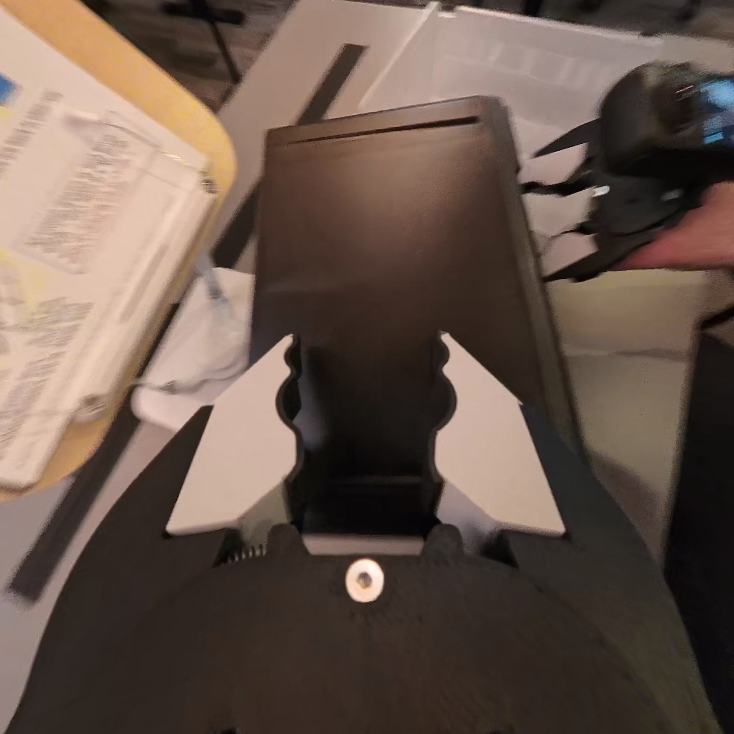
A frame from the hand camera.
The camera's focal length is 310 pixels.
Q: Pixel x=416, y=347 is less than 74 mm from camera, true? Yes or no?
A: no
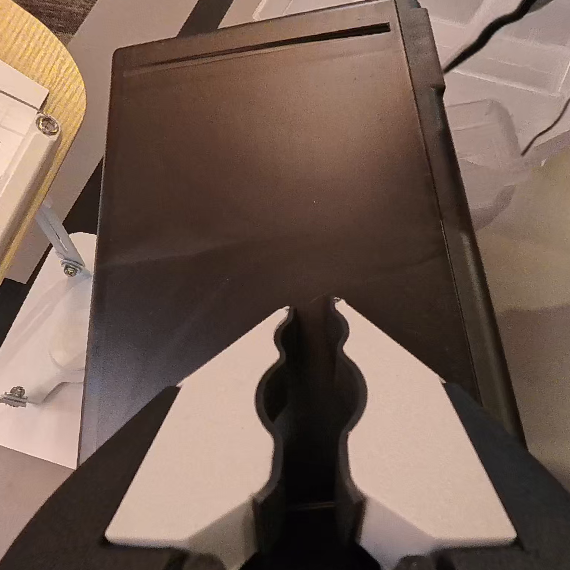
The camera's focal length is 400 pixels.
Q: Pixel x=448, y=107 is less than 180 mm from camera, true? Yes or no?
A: no
